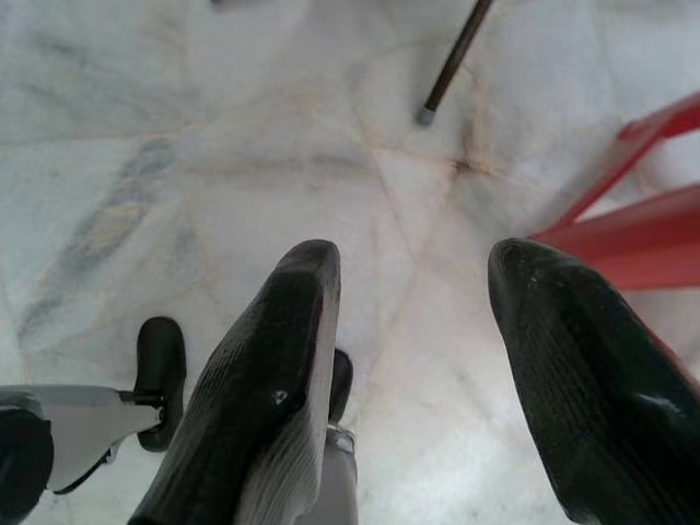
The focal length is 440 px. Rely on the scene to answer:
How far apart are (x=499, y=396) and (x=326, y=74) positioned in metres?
0.556

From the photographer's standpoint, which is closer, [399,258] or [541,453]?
[541,453]

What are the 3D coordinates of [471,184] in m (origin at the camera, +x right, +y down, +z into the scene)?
(0.191, -0.111, 0.680)

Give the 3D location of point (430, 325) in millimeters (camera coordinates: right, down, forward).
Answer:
(124, 102, 664)

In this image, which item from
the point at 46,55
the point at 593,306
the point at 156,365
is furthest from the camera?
the point at 46,55

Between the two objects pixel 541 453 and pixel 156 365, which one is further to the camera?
pixel 156 365

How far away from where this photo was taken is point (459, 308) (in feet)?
2.183

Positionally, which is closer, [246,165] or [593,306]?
[593,306]

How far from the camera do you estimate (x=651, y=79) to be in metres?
0.691

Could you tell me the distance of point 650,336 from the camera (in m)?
0.061

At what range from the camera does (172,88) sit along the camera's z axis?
27.43 inches

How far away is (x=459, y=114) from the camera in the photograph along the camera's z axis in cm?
68.6

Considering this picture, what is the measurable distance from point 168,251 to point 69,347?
207 mm

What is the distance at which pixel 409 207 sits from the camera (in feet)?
2.225

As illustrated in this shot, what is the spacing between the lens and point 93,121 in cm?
69.6

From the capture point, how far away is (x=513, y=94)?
0.687 meters

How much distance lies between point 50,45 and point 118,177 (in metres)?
0.246

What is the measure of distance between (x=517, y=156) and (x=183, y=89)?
1.740 ft

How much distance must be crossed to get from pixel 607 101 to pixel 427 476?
0.636m

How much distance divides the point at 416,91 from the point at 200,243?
0.405m

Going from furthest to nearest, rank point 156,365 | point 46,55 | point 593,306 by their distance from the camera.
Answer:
1. point 46,55
2. point 156,365
3. point 593,306

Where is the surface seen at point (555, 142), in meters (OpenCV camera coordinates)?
(0.320, -0.176, 0.683)

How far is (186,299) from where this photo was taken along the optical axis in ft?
2.197
